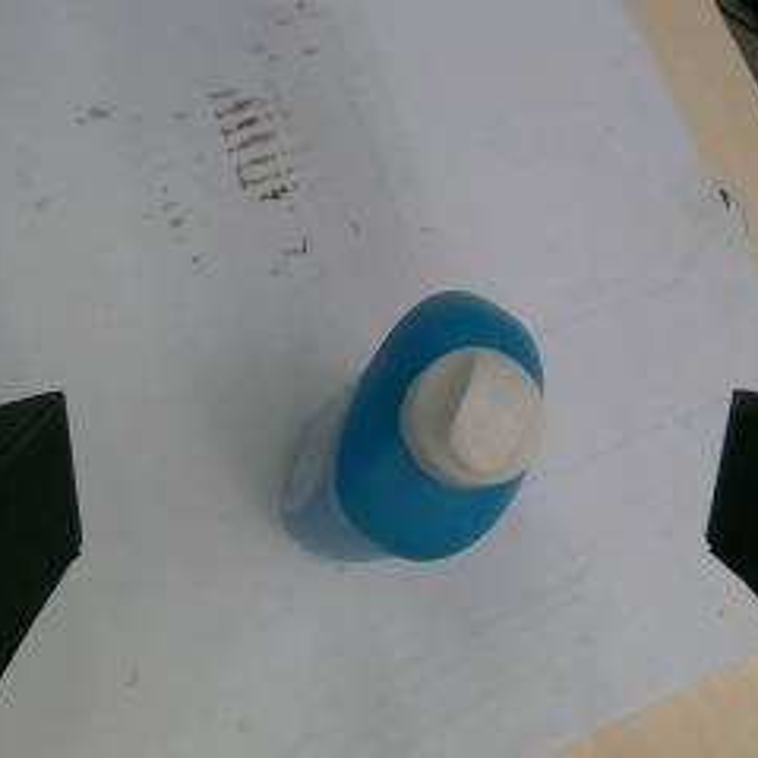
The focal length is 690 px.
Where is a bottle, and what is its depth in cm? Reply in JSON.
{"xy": [421, 446], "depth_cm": 16.1}
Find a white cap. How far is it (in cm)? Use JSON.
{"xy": [472, 412], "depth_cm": 15.3}
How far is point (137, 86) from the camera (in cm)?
37.3
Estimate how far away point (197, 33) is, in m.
0.39
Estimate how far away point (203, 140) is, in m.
0.37
